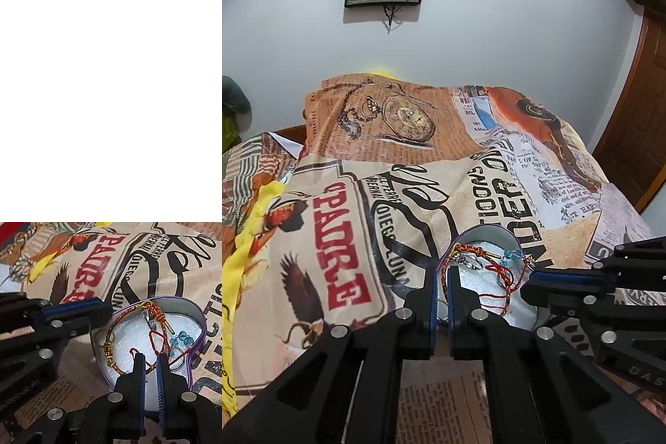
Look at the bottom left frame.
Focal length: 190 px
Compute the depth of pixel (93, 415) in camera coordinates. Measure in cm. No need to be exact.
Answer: 7
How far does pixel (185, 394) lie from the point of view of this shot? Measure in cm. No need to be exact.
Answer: 8
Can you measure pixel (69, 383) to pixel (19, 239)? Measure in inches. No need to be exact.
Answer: 32
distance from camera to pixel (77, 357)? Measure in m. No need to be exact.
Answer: 0.20
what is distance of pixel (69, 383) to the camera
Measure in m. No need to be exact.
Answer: 0.18
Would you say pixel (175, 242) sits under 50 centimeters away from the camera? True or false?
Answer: true
